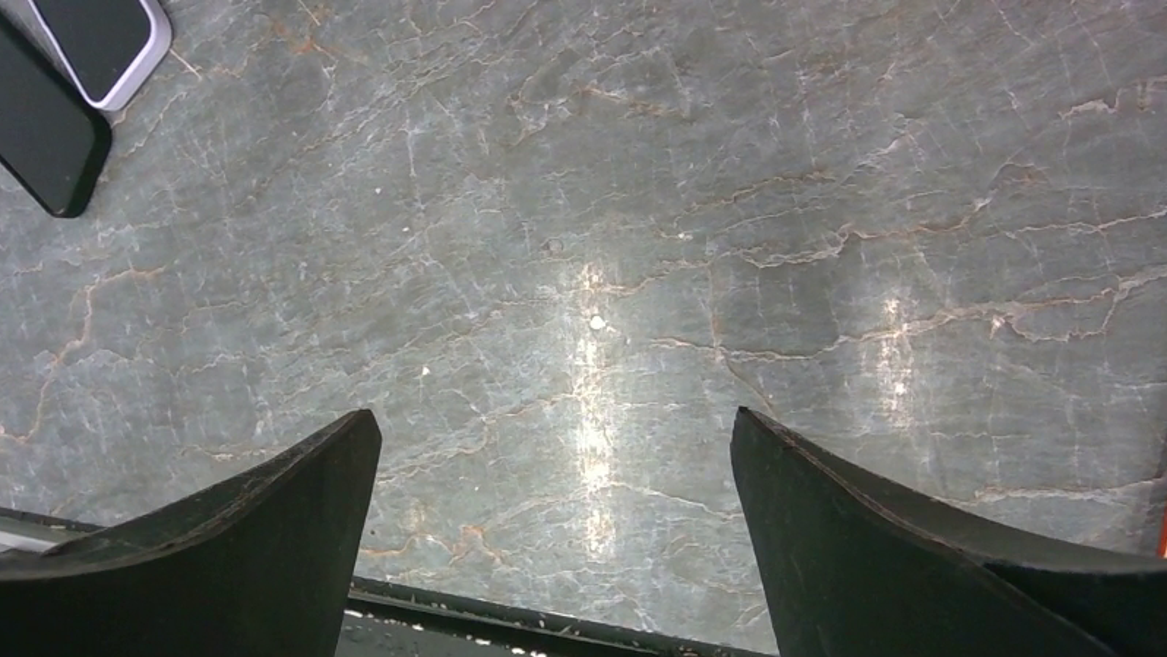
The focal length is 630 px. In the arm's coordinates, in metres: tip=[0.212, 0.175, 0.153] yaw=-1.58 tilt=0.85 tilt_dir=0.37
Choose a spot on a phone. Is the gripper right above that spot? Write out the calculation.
Phone: at (41, 130)
Spot straight below the gripper: (680, 358)
Error right in the image ≈ -0.407 m
Error up in the image ≈ 0.133 m
Image right, in the arm's axes = (cos(yaw), sin(yaw)) = (cos(-1.58), sin(-1.58)) = (-0.009, -1.000)
Image up, in the arm's axes = (-sin(yaw), cos(yaw)) = (1.000, -0.009)
Move = error right × image right + error up × image up = -0.407 × (-0.009, -1.000) + 0.133 × (1.000, -0.009) = (0.137, 0.406) m
Target = tip + move = (0.212, 0.175) + (0.137, 0.406) = (0.349, 0.581) m
Distance to move = √(0.137² + 0.406²) = 0.428 m
Lined up (within 0.02 m)? 0.428 ≥ 0.02, so no
